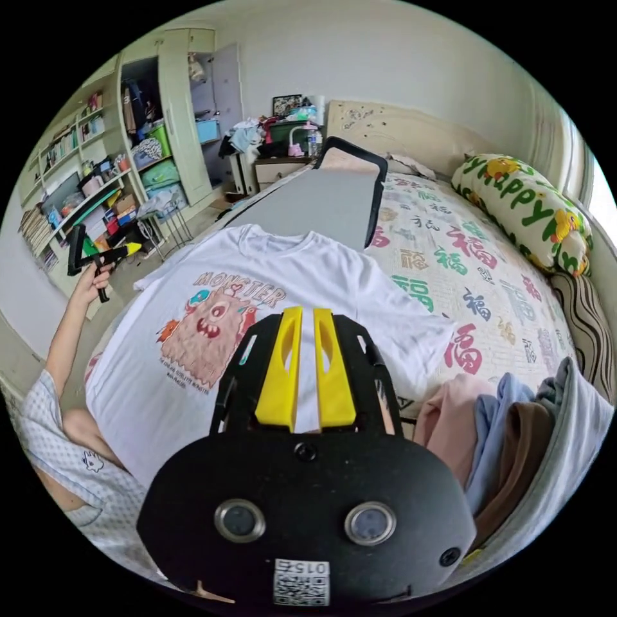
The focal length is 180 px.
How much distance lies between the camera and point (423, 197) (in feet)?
2.530

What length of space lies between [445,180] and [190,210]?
2875 millimetres

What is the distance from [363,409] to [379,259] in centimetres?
44.1

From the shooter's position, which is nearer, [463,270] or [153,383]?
[153,383]

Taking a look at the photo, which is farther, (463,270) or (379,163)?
(379,163)

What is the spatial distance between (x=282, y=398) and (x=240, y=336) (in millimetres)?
262

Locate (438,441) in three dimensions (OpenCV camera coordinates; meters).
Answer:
(0.160, 0.159, 0.153)

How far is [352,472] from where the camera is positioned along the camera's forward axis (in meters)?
0.038

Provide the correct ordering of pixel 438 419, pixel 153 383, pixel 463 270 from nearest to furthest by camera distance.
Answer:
pixel 438 419
pixel 153 383
pixel 463 270

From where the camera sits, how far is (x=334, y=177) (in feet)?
3.000

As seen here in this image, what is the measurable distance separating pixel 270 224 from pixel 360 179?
0.757m

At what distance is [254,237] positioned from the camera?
1.572 ft

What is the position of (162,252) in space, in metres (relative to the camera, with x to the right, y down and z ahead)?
(-1.538, -0.624, 1.467)

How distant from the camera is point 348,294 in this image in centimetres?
33.7

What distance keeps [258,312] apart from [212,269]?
0.665 feet

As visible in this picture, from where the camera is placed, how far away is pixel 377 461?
0.132 feet

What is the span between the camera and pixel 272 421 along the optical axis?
2.26 inches

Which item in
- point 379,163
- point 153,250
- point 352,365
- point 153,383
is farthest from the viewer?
point 153,250

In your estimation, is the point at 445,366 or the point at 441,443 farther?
the point at 445,366

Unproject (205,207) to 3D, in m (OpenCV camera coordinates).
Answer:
(-1.395, -1.397, 1.968)

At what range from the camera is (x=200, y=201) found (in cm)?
187.8

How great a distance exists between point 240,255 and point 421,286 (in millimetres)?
454

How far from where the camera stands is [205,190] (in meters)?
1.856
